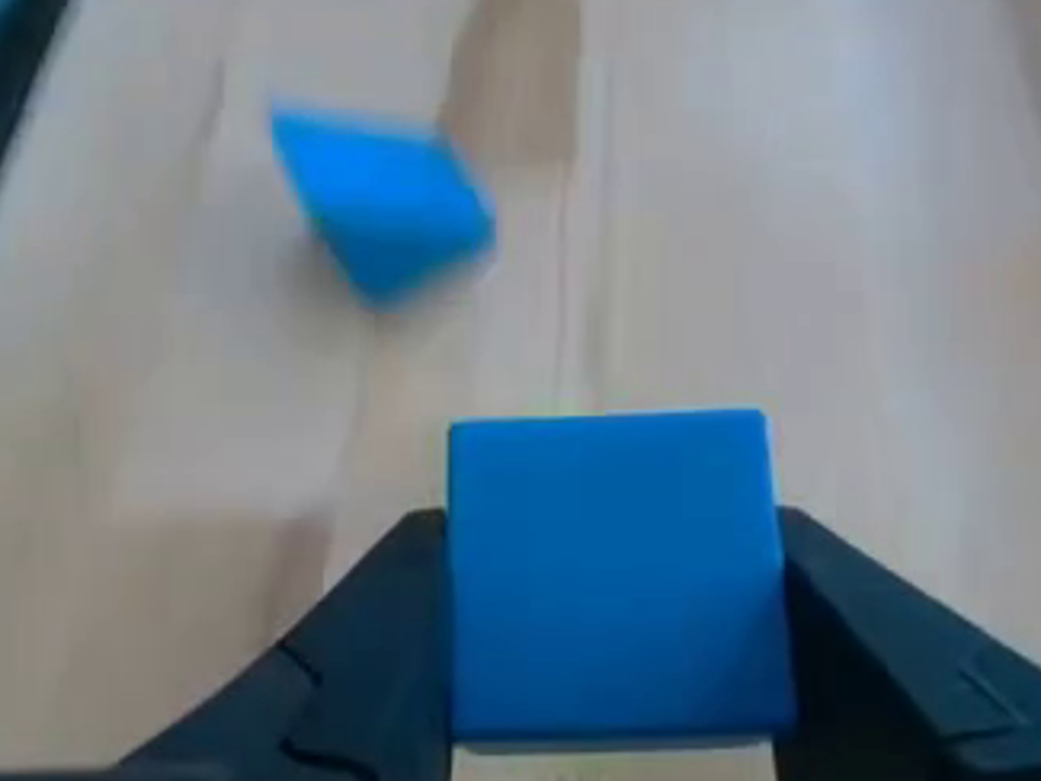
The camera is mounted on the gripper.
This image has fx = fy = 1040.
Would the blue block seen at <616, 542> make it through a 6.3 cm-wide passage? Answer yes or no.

Yes.

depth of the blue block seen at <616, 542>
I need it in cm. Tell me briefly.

Depth: 9.3 cm.

